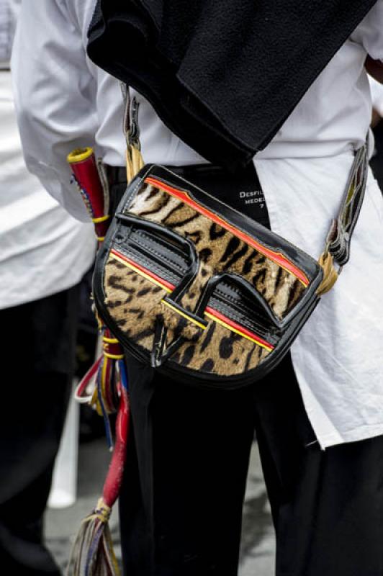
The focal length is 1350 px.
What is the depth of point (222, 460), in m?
1.970
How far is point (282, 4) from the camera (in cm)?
164.2
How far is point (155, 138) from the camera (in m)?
1.805
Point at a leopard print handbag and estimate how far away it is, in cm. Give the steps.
Pixel: (210, 279)
Edges: (93, 285), (335, 274)
Span in pixels = sqrt((335 - 93)**2 + (285 - 274)**2) = 242 px
Physical span ~ 30.9 cm
Distance = focal length * physical span / span in pixels = 1350 * 30.9 / 242 = 172.4 cm
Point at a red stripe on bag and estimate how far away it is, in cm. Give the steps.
Pixel: (232, 230)
Edges: (146, 178), (309, 280)
Span in pixels = sqrt((309 - 146)**2 + (280 - 178)**2) = 192 px
Physical span ~ 24.7 cm
Distance = focal length * physical span / span in pixels = 1350 * 24.7 / 192 = 173.7 cm
